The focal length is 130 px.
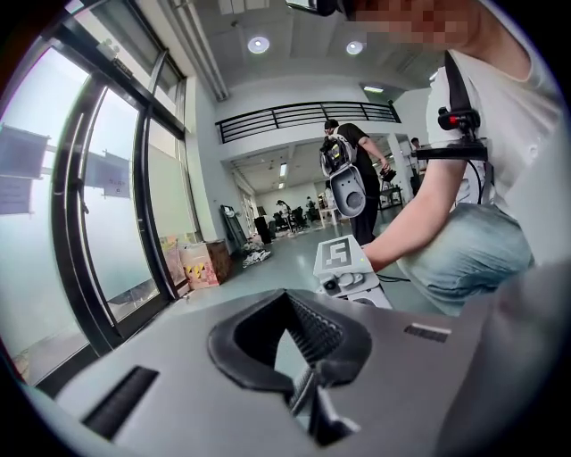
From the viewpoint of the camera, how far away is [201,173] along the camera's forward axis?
2006 mm

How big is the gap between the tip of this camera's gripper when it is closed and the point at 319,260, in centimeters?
13.4

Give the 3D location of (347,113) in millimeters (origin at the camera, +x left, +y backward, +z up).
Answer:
(-1995, -3282, 3585)

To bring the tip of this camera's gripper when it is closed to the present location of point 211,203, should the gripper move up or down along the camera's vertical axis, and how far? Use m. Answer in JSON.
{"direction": "up", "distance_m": 0.473}

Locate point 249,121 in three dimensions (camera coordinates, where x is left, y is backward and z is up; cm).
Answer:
(104.2, -333.4, 312.3)

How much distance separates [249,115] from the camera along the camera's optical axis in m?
3.314

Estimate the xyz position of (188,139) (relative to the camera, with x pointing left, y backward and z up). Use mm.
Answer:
(1782, -1929, 1625)

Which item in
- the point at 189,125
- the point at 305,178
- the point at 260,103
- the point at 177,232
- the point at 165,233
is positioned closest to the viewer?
the point at 165,233

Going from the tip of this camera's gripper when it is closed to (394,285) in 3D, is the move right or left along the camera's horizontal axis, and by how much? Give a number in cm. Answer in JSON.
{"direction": "right", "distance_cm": 68.6}

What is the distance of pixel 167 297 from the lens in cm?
105.5

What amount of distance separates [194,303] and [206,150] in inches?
109.14

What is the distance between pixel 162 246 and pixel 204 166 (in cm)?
162.8

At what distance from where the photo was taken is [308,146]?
4665 millimetres

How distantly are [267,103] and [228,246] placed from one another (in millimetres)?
4349

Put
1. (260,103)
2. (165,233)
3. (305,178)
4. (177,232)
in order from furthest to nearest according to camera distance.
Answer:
(305,178), (260,103), (177,232), (165,233)

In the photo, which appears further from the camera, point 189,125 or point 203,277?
point 189,125

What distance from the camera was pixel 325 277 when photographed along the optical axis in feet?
0.691

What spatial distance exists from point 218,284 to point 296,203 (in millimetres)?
4400

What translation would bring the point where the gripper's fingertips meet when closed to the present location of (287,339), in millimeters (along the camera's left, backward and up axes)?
(-8, -440, -505)

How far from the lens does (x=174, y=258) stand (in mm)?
1449

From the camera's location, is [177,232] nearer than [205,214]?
Yes

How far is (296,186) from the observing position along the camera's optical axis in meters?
5.250

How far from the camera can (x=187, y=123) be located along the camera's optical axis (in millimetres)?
1897

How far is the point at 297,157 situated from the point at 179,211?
4.528 m

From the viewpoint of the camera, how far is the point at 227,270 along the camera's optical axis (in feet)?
5.711

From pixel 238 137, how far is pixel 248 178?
1.829m
